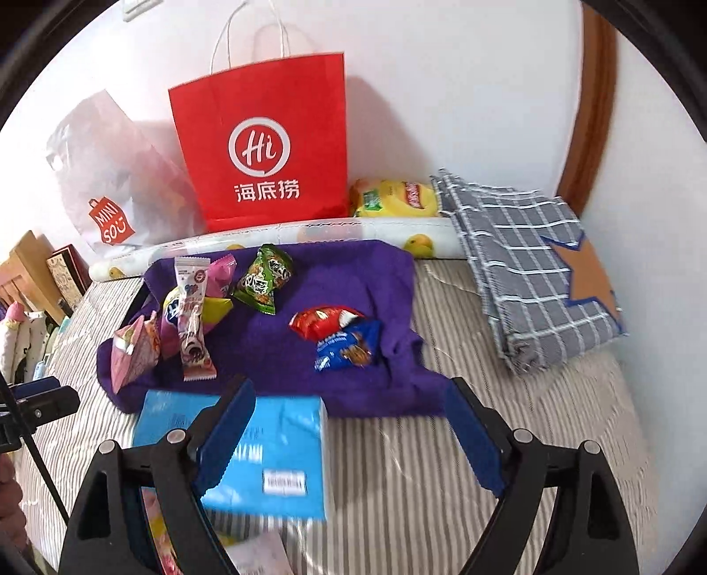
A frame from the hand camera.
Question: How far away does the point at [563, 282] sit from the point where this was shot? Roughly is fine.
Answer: 0.29m

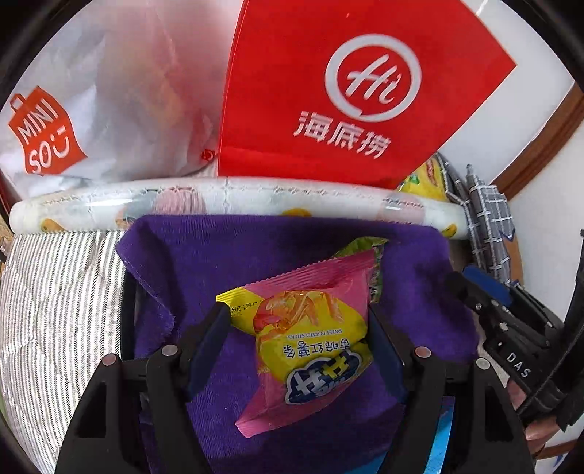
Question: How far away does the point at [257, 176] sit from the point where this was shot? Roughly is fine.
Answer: 0.22m

